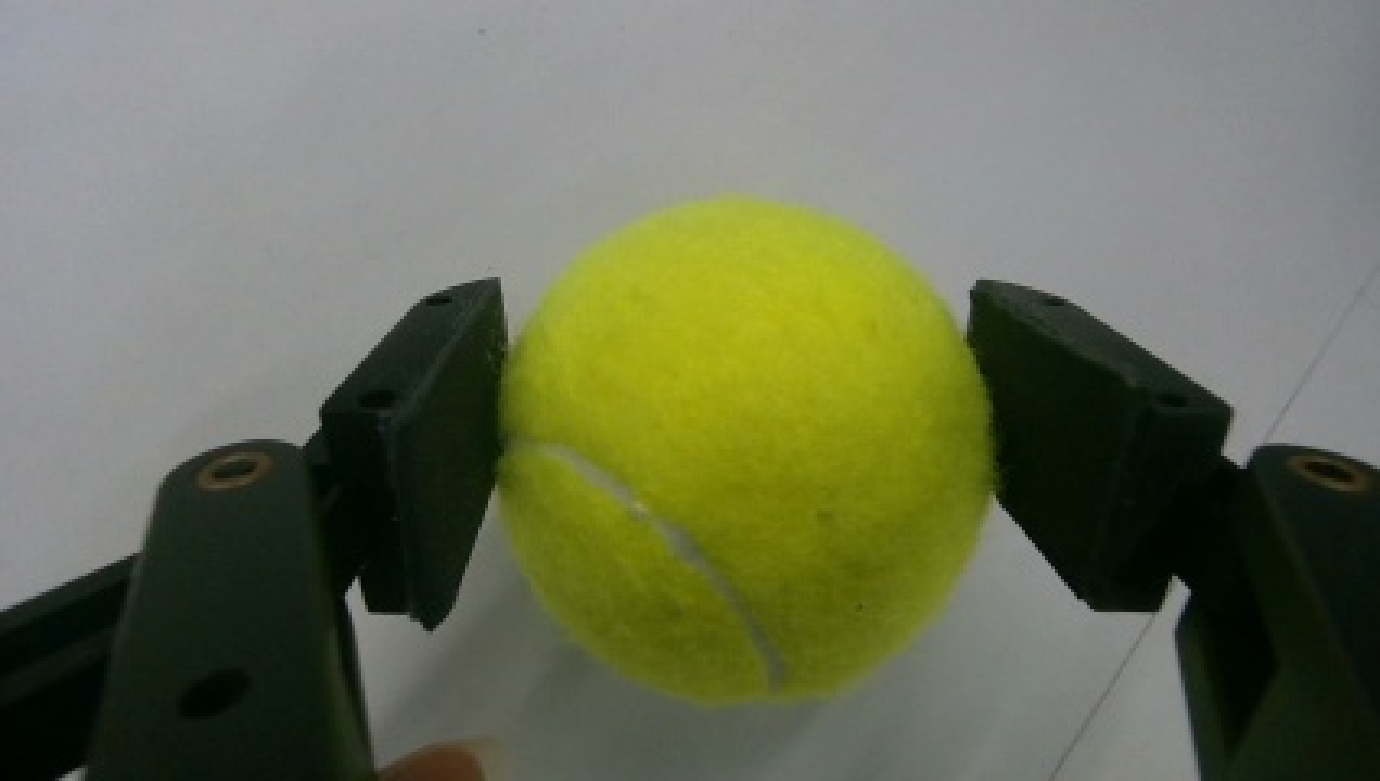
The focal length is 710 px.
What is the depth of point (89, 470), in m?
0.12
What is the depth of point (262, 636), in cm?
5.4
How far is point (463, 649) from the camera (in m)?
0.12
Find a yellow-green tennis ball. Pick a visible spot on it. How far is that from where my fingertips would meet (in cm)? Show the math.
Where the fingertips would meet: pixel (721, 359), depth: about 10.8 cm
Yellow-green tennis ball: pixel (743, 466), depth: about 8.1 cm
Ahead = object depth - fingertip depth = 8.1 - 10.8 = -2.7 cm
Right of the fingertips: about 0.1 cm
Down from the fingertips: about 1.3 cm
Straight-line distance = sqrt(ahead^2 + right^2 + down^2) = sqrt((-2.7)^2 + 0.1^2 + 1.3^2) = 3.0 cm
